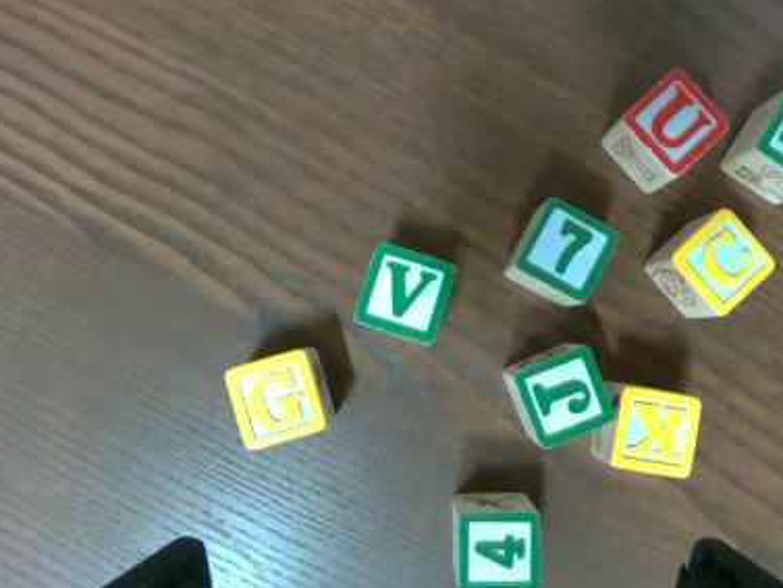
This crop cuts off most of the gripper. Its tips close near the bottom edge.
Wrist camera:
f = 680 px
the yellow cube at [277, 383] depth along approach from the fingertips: 0.138 meters.
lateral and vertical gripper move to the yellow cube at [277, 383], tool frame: Left: 0.058 meters / down: 0.048 meters.
